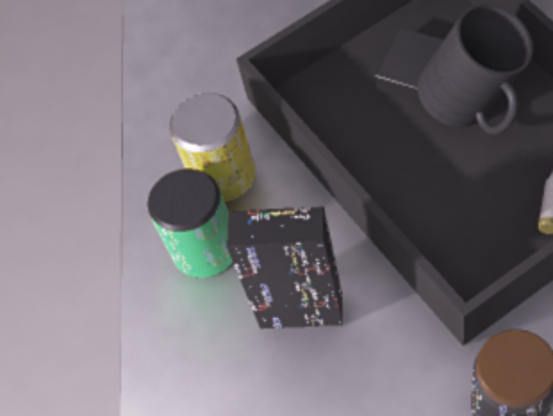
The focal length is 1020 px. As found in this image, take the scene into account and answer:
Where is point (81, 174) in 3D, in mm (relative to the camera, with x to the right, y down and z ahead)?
(-393, -67, 2099)

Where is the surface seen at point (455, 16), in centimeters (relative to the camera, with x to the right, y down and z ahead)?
(21.6, -22.9, 122.7)

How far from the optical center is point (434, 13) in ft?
4.050

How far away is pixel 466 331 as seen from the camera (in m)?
0.989

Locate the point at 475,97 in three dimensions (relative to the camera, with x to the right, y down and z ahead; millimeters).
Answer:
(211, -117, 1073)

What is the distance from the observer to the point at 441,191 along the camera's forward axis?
1.108 metres

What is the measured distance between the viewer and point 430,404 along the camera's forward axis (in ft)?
3.252

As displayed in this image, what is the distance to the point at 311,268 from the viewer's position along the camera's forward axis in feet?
3.075

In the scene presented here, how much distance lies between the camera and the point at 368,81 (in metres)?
1.198

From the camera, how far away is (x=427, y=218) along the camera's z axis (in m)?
1.094

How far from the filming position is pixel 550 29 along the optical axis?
1.108m

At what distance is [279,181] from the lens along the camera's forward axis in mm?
1150
